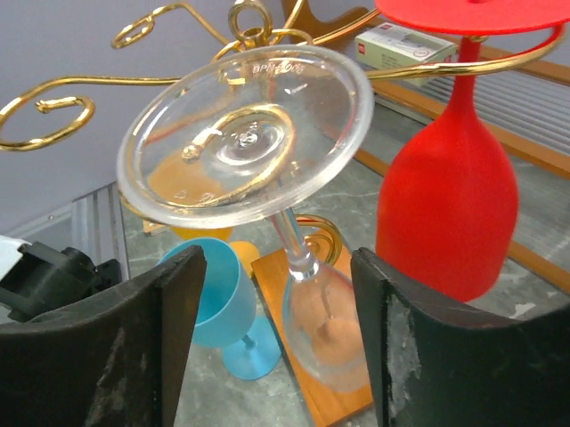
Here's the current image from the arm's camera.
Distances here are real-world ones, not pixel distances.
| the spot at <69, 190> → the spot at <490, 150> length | 69.5 centimeters |
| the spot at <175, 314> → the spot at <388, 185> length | 14.1 centimeters |
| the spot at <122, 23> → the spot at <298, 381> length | 53.4 centimeters |
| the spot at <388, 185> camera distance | 20.5 centimeters |
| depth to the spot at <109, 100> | 56.4 centimeters |
